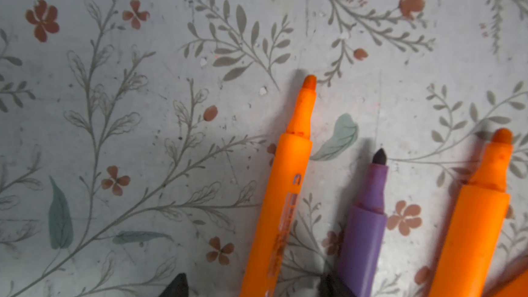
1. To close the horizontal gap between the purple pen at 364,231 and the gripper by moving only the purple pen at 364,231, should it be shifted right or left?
left
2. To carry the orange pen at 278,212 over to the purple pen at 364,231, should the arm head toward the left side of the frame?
no
